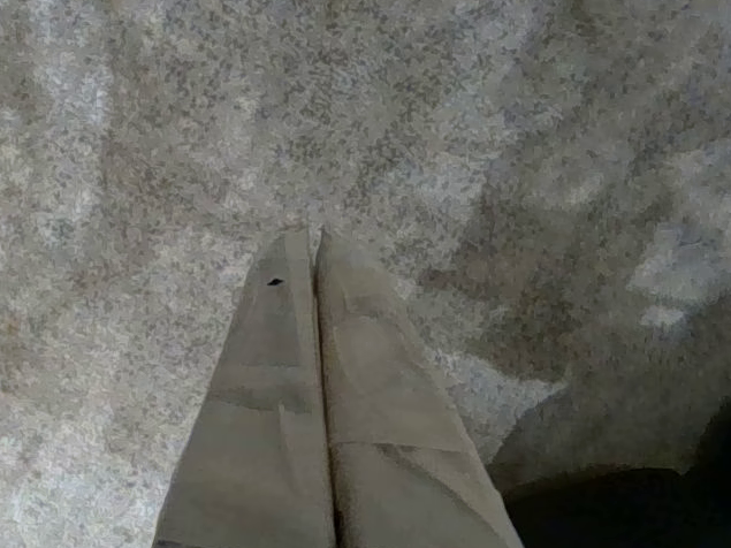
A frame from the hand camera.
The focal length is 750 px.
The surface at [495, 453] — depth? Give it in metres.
about 0.515 metres
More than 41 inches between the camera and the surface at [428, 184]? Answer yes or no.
no
